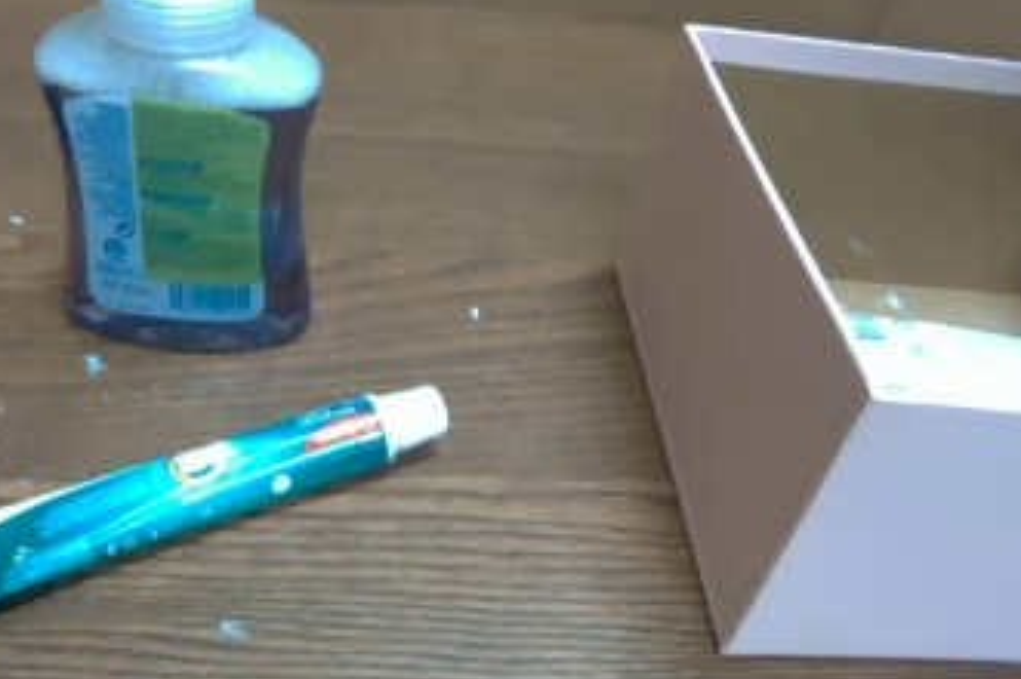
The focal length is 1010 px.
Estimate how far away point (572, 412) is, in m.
0.35
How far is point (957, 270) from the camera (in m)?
0.42
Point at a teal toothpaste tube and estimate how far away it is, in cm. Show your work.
Location: (87, 526)
Opposite edges: (177, 454), (206, 529)
Apparent size = sqrt((206 - 177)^2 + (529 - 454)^2) = 80 px
True size ≈ 2.3 cm
Distance = focal length * true size / apparent size = 1010 * 2.3 / 80 = 29.0 cm
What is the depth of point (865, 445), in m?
0.22
